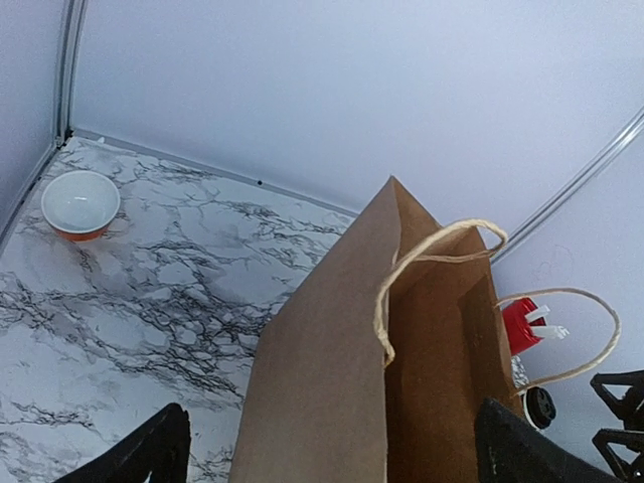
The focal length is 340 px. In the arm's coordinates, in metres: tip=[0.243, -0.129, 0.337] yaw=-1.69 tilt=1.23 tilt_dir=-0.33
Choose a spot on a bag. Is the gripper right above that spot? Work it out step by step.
Bag: pixel (329, 417)
Going straight down, the gripper lands at: (185, 468)
Offset right in the picture ≈ 0.053 m
Offset up in the picture ≈ 0.029 m
Picture right, in the arm's axes = (cos(yaw), sin(yaw)) = (cos(-1.69), sin(-1.69)) = (-0.119, -0.993)
Picture up, in the arm's axes = (-sin(yaw), cos(yaw)) = (0.993, -0.119)
Move = offset right × picture right + offset up × picture up = 0.053 × (-0.119, -0.993) + 0.029 × (0.993, -0.119) = (0.022, -0.056) m
Target = tip + move = (0.243, -0.129) + (0.022, -0.056) = (0.265, -0.185) m
Distance to move = √(0.022² + (-0.056)²) = 0.060 m
Lined up (within 0.02 m)? 0.060 ≥ 0.02, so no
